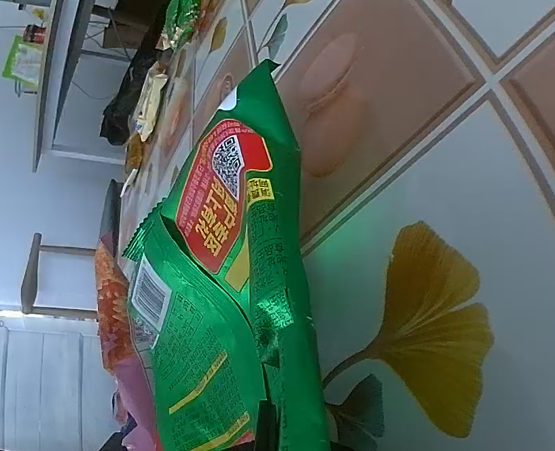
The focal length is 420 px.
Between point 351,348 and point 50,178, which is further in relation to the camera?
point 50,178

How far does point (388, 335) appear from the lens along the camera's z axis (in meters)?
0.108

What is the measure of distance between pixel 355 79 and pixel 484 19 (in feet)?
0.190

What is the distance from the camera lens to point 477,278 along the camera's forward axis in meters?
0.088

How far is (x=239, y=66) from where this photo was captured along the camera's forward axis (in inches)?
10.54

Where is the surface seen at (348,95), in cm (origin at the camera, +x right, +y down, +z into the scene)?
(2.6, -4.9, 15.1)

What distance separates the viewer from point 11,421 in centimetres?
154.7

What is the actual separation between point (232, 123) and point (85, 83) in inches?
80.55

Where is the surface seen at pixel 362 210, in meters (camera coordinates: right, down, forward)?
(0.027, -0.005, 0.130)

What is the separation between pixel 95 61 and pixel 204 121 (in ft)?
5.962

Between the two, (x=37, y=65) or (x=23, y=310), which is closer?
(x=37, y=65)

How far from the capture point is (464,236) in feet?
0.307

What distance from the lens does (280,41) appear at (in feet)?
0.714

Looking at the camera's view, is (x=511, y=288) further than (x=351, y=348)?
No

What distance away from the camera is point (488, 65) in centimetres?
9.5

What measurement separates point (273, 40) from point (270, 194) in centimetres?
14.3

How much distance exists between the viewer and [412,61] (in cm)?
12.3
